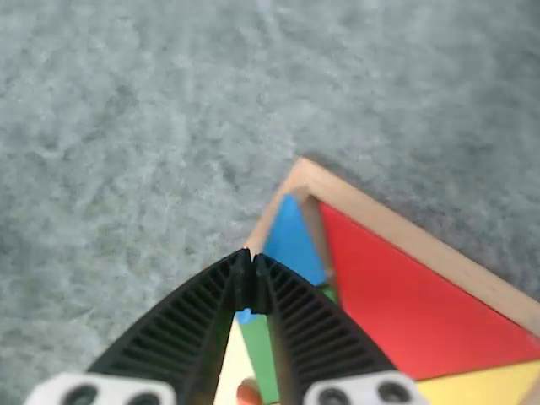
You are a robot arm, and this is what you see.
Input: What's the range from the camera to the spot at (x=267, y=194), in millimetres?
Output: 141
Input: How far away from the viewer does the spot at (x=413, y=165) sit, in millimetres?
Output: 138
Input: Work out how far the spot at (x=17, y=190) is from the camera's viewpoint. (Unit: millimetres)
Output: 147
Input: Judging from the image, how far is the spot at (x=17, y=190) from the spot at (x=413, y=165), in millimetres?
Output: 149
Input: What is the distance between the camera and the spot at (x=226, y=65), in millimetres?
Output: 139
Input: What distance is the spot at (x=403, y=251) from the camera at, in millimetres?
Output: 132
